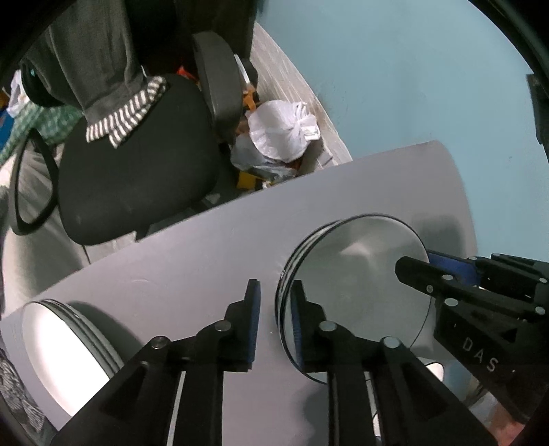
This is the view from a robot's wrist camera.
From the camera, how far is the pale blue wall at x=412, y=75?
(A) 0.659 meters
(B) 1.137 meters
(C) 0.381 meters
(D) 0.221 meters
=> D
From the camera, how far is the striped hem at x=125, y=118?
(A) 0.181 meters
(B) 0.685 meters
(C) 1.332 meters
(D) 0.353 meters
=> D
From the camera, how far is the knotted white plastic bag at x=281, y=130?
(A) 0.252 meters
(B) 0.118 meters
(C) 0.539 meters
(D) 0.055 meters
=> C
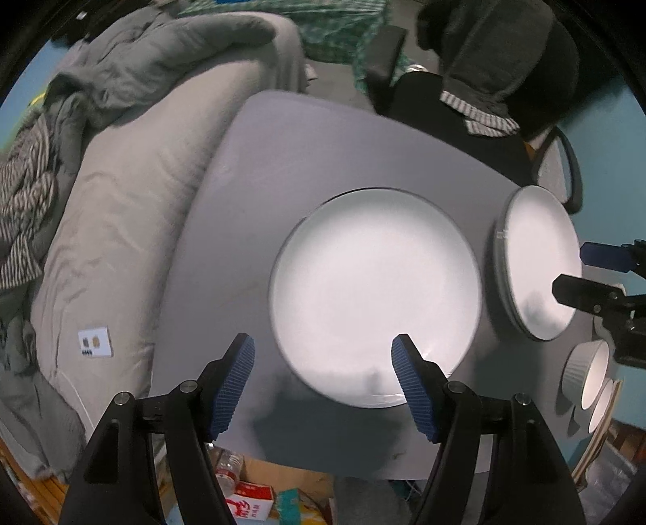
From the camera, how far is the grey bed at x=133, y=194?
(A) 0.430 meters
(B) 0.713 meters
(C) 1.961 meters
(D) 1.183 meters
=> A
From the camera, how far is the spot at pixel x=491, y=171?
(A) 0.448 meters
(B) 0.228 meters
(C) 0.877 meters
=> B
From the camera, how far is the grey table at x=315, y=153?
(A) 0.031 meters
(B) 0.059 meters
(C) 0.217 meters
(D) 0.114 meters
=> C
